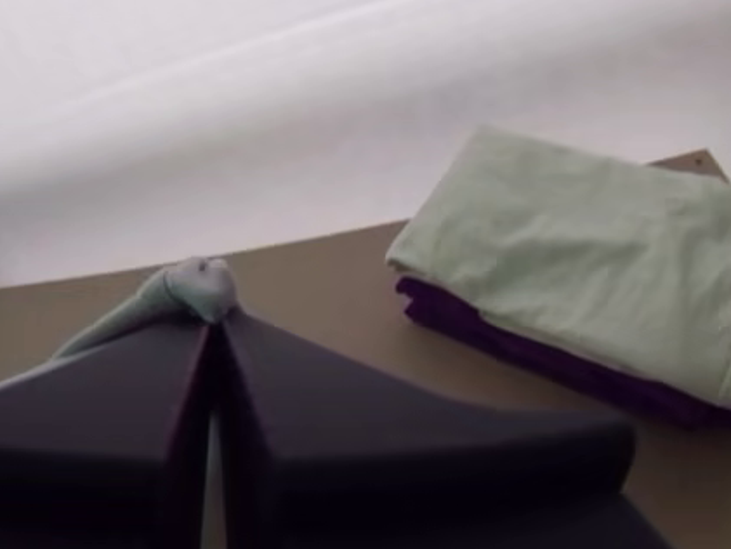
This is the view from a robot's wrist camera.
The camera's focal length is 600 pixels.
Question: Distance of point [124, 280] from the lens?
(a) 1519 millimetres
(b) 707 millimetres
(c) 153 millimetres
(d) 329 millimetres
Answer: (b) 707 millimetres

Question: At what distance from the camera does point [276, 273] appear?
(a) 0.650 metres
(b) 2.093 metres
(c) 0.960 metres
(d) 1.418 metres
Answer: (a) 0.650 metres

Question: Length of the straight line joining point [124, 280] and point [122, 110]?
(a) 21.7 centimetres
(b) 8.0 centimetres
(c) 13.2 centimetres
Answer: (a) 21.7 centimetres

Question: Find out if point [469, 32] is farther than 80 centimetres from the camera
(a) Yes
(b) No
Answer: (b) No

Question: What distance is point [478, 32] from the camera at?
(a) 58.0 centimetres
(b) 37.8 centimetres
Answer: (a) 58.0 centimetres

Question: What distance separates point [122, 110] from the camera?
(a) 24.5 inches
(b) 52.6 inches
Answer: (a) 24.5 inches

